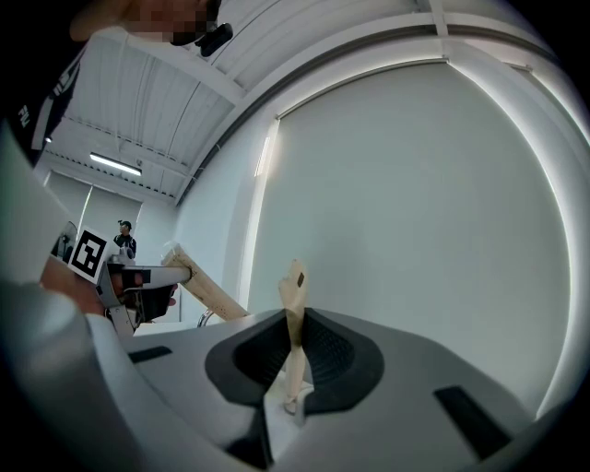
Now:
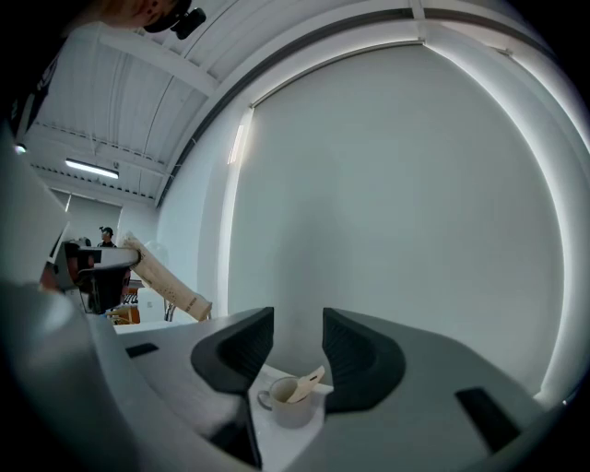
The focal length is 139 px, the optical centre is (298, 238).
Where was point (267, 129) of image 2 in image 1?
[294, 141]
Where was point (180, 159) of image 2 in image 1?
[203, 163]
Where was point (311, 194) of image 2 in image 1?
[338, 214]
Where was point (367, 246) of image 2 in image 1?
[388, 268]
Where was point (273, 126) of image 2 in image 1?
[300, 139]
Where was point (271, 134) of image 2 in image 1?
[298, 147]
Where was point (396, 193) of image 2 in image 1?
[419, 220]
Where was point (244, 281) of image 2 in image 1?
[267, 289]
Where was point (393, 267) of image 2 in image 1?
[410, 289]
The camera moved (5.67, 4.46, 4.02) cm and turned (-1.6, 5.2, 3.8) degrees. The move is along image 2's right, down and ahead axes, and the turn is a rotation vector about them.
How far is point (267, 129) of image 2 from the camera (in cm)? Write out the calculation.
Match in image 1: (294, 141)
Lens distortion: too large to triangulate
Depth by eye ≈ 78.9 cm
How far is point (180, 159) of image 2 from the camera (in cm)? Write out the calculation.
Match in image 1: (203, 163)
Lens distortion: too large to triangulate
Depth by eye ≈ 169.0 cm
